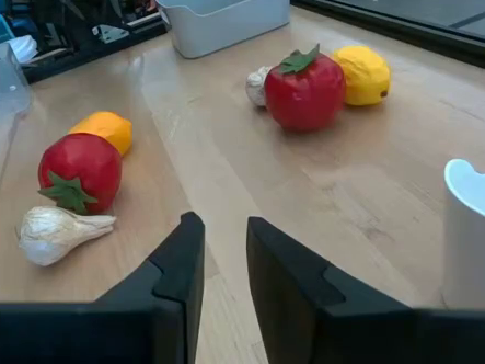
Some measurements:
From the gripper's point of view, is the tomato located at x=80, y=161 at most 0.04 m off center from its aim line? (Y/N)
N
Is the straight-line separation between the garlic bulb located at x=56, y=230 and the gripper's fingertips more than 0.1 m? (Y/N)
Y
From the tomato located at x=80, y=161, in which camera directions and by how much does the green calyx located at x=66, y=192 lie? Left/right, up/down, forward/back please. Answer in metres.
left: 0.012; down: 0.024; forward: 0.003
